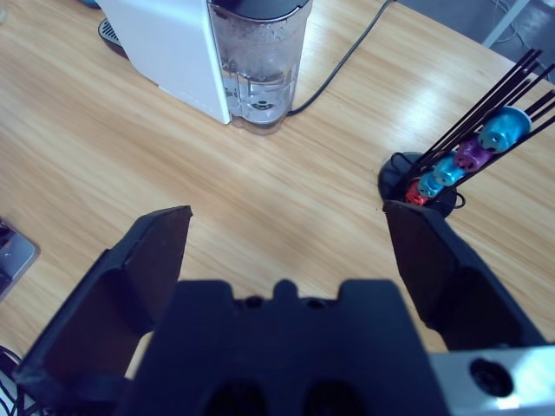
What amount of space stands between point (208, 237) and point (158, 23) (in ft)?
0.792

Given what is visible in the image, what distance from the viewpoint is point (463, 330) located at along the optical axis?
0.073m

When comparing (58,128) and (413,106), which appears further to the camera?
(413,106)

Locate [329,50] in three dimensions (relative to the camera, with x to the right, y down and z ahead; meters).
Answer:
(0.075, -0.291, 0.439)

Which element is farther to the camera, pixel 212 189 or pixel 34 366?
pixel 212 189

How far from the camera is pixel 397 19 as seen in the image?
47.6cm

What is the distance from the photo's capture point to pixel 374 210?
14.04 inches

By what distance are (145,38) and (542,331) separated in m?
0.621

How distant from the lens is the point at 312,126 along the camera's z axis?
391 mm

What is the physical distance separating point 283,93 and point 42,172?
33.6cm

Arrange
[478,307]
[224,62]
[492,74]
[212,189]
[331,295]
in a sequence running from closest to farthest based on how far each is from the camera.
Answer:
[478,307] < [224,62] < [331,295] < [212,189] < [492,74]

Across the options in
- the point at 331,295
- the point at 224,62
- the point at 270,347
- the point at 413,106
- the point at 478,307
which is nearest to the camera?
the point at 270,347

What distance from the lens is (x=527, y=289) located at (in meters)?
0.337

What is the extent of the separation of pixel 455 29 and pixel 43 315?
7.677 ft

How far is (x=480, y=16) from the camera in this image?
5.559 feet

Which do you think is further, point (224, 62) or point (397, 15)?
point (397, 15)

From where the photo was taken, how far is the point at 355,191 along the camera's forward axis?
363mm

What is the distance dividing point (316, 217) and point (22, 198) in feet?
1.263

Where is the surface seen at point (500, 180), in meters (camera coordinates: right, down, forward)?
(0.326, -0.060, 0.385)

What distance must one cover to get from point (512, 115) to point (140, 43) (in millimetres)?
408

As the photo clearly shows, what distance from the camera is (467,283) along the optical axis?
0.072m

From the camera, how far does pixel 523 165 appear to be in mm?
395

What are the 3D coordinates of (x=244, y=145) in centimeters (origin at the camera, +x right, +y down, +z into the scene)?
(-5.8, -10.9, 37.3)
